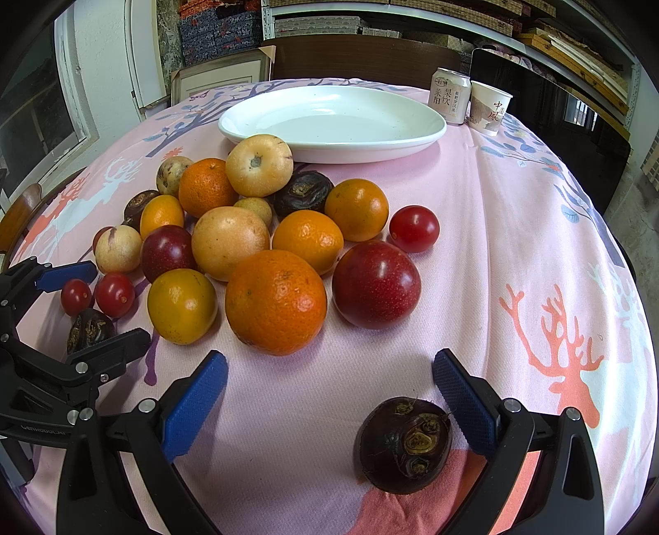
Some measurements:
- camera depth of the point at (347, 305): 11.0 centimeters
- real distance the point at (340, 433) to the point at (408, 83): 120.3 centimeters
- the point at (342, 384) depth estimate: 10.8 centimeters
